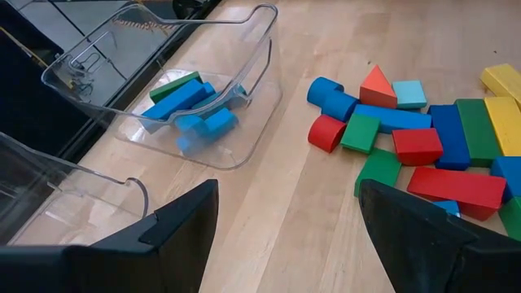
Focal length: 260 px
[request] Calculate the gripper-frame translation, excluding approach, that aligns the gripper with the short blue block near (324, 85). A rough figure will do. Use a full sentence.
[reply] Along its own axes, the gripper should go toward the short blue block near (324, 85) by 6 cm to the right and 2 cm up.
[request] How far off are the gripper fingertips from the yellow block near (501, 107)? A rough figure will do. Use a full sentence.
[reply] Distance from the claw tips to the yellow block near (501, 107) is estimated at 27 cm.
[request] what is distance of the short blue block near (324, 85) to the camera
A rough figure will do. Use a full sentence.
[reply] By my estimate, the short blue block near (324, 85) is 31 cm from the camera.
